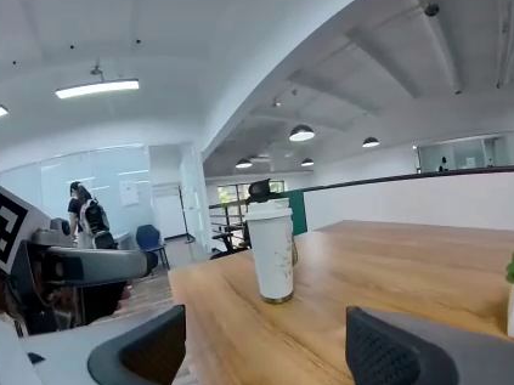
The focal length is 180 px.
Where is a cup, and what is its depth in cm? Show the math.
Pixel: (271, 250)
Edges: (253, 255), (294, 248)
Size in the image = sqrt((294 - 253)^2 + (255 - 248)^2) = 42 px
Physical size: about 7.9 cm
Distance from the camera = focal length * physical size / size in the image = 180 * 7.9 / 42 = 33.9 cm
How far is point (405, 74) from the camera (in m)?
3.17
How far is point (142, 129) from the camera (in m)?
3.12
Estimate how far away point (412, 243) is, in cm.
54.0
